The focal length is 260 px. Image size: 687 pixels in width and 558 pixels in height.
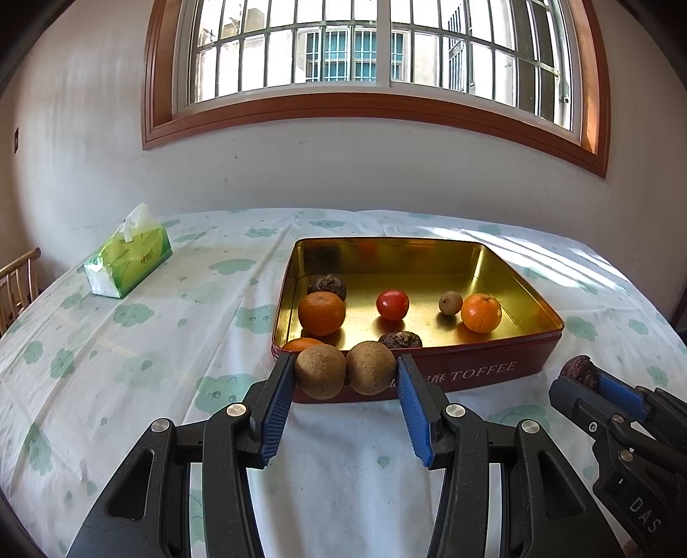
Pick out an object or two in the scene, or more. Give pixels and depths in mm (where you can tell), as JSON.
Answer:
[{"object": "green tissue pack", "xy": [128, 263], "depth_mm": 269}, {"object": "wooden chair", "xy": [17, 283]}, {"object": "small longan", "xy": [450, 303], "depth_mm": 246}, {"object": "red toffee tin", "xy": [494, 369], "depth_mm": 170}, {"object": "red tomato", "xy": [392, 304], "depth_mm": 239}]

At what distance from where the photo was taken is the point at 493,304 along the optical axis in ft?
0.729

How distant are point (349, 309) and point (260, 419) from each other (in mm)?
196

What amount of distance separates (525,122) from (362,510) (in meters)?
0.824

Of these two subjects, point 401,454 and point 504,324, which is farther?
point 504,324

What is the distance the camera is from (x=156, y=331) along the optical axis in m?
0.222

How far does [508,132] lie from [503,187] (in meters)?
0.158

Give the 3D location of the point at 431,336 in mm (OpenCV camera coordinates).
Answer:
(79, 42, 233)

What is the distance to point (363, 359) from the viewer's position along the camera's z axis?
0.113 m

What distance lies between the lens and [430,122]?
1.736ft

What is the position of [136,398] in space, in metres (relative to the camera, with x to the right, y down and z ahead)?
(-0.172, 0.088, 0.153)

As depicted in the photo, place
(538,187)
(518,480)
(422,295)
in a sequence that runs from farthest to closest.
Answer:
(538,187), (422,295), (518,480)

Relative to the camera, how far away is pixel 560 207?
58.6cm

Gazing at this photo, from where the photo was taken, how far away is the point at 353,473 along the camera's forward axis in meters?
0.129

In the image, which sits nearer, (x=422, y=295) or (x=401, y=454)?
(x=401, y=454)

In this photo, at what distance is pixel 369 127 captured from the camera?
0.561 meters

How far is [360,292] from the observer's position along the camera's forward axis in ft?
0.952

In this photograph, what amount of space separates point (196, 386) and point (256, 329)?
0.266 ft
